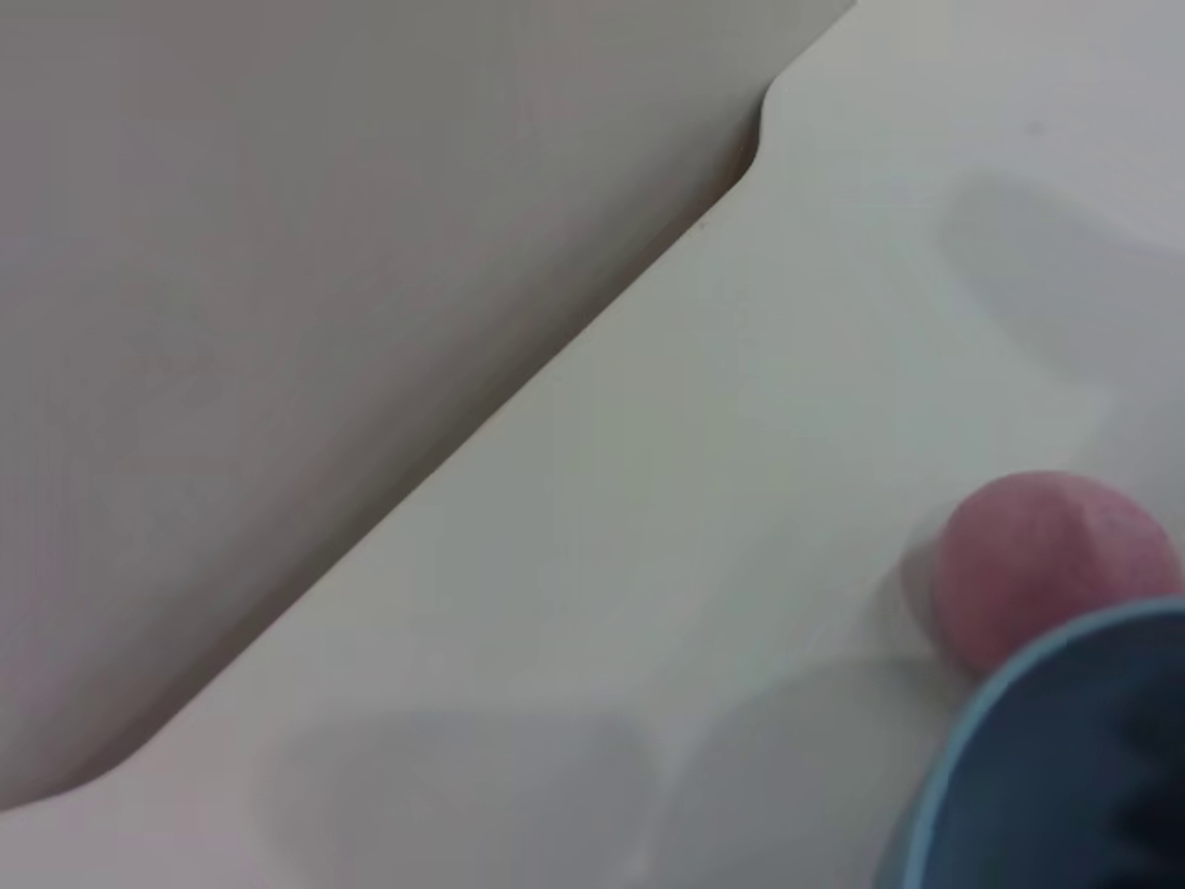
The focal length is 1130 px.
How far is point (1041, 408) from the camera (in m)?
0.365
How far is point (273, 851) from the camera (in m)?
0.306
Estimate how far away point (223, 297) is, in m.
0.298
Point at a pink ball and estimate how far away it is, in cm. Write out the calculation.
Pixel: (1047, 567)
Opposite edges: (912, 611), (1147, 511)
Size in the image = √((1147 - 912)² + (611 - 511)²) = 255 px
Physical size ≈ 6.8 cm
Depth = focal length · physical size / size in the image = 1130 · 6.8 / 255 = 30.1 cm
